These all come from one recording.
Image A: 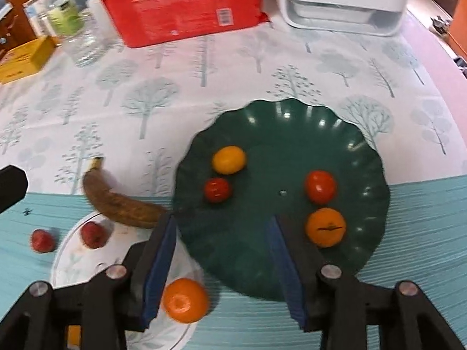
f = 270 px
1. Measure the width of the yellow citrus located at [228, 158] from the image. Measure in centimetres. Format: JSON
{"answer_cm": 4.1}
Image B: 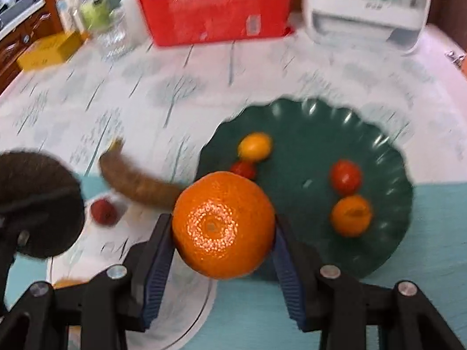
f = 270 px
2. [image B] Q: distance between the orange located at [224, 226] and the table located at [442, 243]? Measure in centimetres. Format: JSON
{"answer_cm": 28.2}
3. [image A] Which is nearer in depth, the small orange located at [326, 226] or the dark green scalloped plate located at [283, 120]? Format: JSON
{"answer": "small orange"}
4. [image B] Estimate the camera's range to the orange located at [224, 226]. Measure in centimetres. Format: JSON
{"answer_cm": 9.9}
